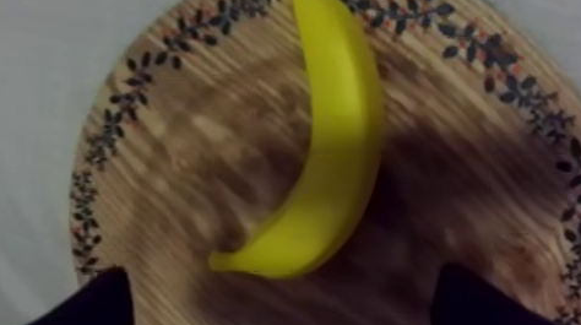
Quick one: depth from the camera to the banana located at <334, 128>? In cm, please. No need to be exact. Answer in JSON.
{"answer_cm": 22}

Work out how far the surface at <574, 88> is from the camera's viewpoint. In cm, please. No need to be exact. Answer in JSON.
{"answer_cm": 20}

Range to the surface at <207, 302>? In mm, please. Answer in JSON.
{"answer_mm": 287}

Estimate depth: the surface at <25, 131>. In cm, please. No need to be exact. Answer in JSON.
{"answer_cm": 33}

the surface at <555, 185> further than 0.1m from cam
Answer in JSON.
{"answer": true}

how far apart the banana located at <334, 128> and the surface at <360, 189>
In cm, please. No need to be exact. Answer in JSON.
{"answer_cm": 3}

